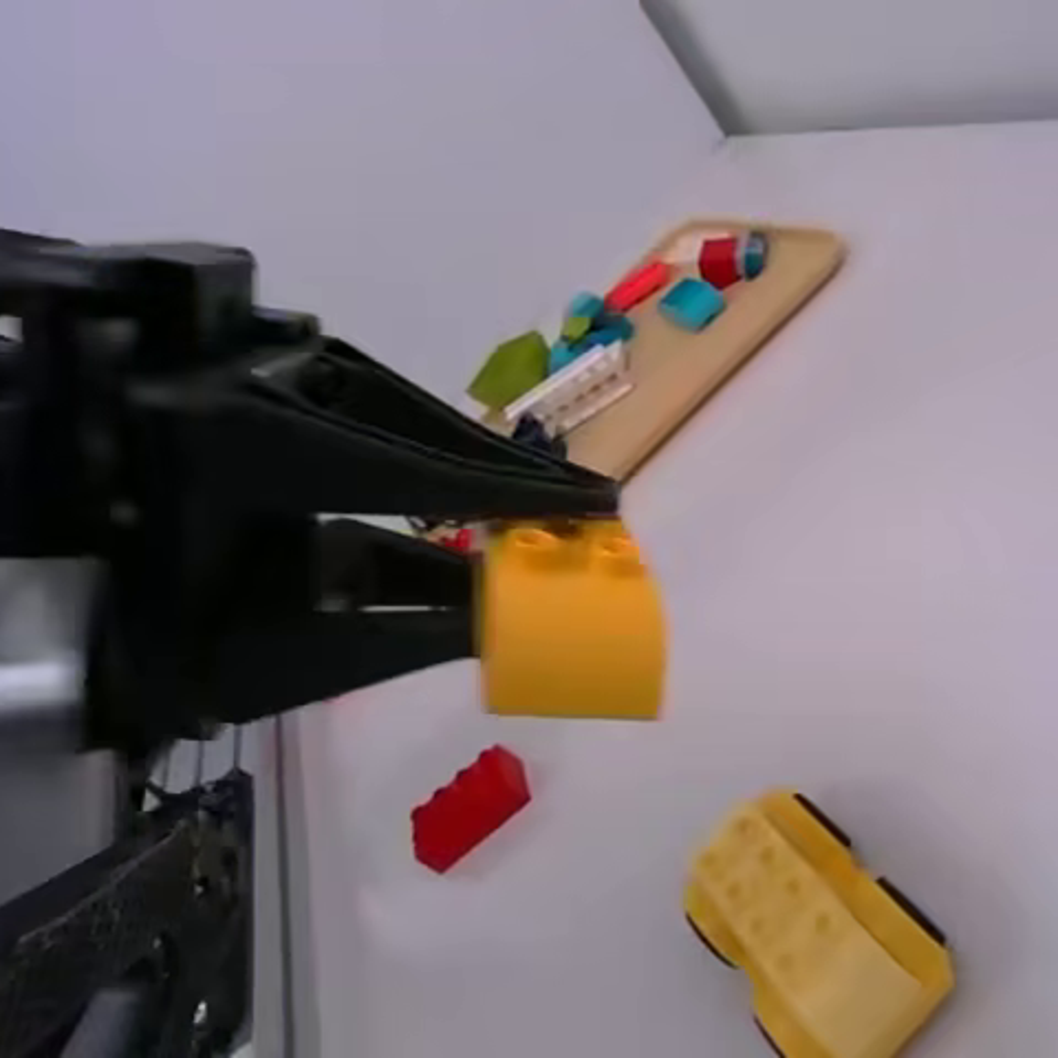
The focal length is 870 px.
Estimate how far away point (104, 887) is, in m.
0.075
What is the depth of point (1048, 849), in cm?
27.1
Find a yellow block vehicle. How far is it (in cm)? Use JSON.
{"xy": [847, 964], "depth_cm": 24.9}
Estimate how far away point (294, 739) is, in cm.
63.8
